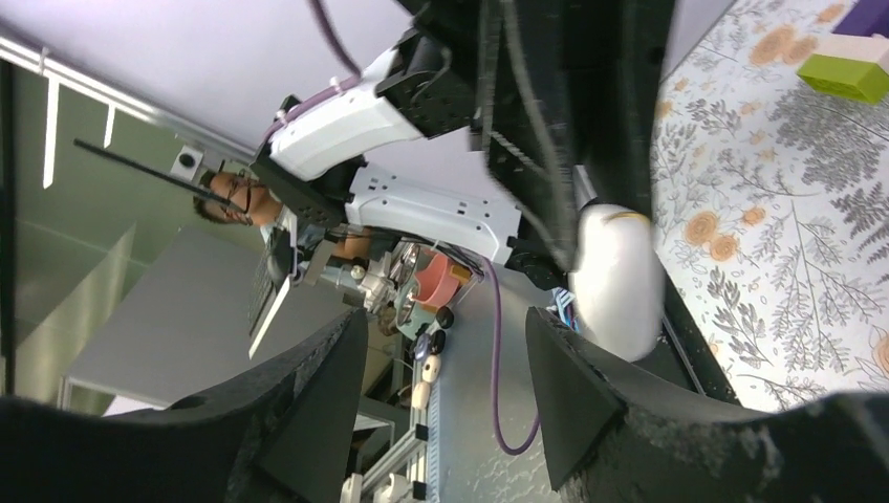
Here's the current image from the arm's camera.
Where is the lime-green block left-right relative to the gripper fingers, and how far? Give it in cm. right 32.8 centimetres
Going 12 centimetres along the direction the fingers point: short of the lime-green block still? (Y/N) Y
